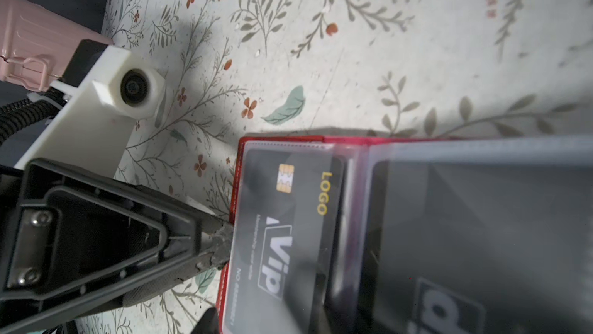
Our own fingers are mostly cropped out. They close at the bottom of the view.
<question>Is my end effector aligned on the black Vip credit card at pixel <291, 184> inside 0.02 m? True or false?</question>
<answer>False</answer>
<question>How far forward, along the gripper's axis, is the black Vip credit card at pixel <291, 184> from the tips of the jaws, in m? Just the number.</question>
<answer>0.037</answer>
